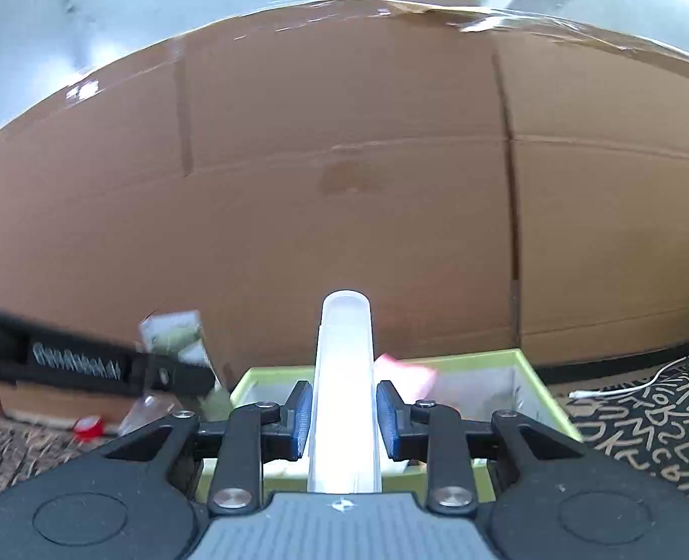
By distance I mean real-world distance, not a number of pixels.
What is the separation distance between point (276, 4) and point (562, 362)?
53.7cm

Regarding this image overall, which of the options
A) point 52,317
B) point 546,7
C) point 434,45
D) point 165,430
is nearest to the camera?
point 165,430

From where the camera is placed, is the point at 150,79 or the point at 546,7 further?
the point at 546,7

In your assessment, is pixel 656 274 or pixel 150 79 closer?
pixel 150 79

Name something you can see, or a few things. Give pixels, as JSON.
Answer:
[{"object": "clear plastic case", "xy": [345, 396]}]

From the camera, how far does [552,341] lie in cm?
40.1

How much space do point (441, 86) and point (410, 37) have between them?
0.209 ft

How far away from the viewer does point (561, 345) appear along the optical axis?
1.317 ft

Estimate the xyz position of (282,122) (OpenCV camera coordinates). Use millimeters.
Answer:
(-61, -159, 352)

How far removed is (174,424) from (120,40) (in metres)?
1.39

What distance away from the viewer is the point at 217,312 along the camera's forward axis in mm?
398

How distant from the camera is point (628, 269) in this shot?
14.87 inches

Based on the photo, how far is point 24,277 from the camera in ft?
1.30

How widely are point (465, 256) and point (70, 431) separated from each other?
1.919ft

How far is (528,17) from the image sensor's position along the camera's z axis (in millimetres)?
315

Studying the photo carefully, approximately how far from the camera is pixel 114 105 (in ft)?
1.13

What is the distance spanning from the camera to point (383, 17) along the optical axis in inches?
12.78

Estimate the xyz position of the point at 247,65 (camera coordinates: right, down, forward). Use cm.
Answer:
(-10.0, -22.7, 33.7)
